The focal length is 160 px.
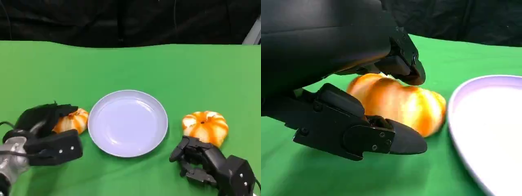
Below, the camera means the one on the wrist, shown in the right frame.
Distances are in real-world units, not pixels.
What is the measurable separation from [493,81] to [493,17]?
56.5 centimetres

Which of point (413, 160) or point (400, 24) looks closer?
point (413, 160)

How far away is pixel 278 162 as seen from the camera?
0.137 m

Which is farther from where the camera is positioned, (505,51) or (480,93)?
(505,51)

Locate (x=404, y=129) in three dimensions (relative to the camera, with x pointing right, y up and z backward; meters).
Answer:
(0.007, -0.020, -0.102)

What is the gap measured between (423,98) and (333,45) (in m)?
0.091

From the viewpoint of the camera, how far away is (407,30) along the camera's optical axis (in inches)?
29.71

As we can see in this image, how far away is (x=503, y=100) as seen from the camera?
0.198 m

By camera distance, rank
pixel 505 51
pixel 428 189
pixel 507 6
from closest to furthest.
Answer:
pixel 428 189
pixel 505 51
pixel 507 6

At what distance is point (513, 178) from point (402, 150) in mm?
97

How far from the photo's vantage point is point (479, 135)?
0.158 meters

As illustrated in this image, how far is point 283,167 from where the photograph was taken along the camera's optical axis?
13.3 centimetres

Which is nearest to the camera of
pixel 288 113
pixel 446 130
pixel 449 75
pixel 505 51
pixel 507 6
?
pixel 288 113

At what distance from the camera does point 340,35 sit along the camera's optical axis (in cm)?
6.3

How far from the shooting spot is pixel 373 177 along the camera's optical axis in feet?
0.417

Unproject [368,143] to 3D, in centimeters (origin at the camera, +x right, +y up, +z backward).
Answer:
(-1.4, -2.5, -9.0)

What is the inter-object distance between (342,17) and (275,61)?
0.099 feet

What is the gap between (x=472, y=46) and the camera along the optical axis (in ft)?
1.211

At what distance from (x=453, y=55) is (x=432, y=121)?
0.757 feet

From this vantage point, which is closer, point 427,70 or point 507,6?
point 427,70

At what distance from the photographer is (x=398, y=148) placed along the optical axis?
9.8 centimetres

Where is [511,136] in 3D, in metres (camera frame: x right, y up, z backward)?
(0.117, -0.038, -0.158)

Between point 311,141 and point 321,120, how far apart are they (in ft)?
0.039
